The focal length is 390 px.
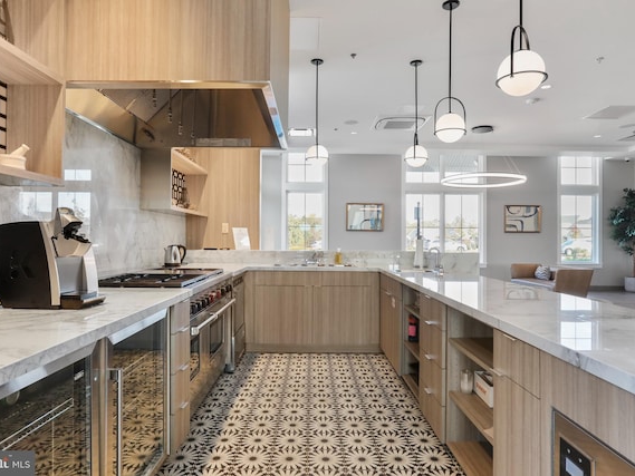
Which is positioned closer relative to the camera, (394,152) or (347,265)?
(347,265)

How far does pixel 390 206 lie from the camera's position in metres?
9.02

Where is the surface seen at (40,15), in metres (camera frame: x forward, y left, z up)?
(1.76, 1.25, 1.01)

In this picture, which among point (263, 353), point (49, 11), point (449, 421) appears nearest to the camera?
point (49, 11)

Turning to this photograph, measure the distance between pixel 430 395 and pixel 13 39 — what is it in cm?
279

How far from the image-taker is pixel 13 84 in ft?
5.68

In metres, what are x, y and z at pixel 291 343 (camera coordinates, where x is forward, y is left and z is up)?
(3.95, 0.26, -1.07)

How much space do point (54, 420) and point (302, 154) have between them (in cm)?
823

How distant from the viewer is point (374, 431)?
91.3 inches

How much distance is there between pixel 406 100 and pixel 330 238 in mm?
4076

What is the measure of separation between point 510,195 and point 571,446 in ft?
30.4

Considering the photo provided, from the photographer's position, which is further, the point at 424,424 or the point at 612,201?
the point at 612,201

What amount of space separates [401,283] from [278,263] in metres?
1.70

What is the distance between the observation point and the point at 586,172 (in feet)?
31.3

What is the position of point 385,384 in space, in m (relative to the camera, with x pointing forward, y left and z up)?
(3.11, -0.54, -1.16)

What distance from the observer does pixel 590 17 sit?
134 inches

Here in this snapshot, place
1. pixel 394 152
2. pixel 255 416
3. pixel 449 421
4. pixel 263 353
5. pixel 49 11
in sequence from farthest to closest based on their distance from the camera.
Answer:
1. pixel 394 152
2. pixel 263 353
3. pixel 255 416
4. pixel 449 421
5. pixel 49 11

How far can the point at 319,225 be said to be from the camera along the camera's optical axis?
9.08 metres

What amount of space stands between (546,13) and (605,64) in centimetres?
156

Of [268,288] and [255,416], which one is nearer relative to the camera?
[255,416]

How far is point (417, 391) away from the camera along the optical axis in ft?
9.00

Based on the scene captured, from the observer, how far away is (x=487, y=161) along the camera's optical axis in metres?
9.22

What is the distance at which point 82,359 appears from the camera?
117cm
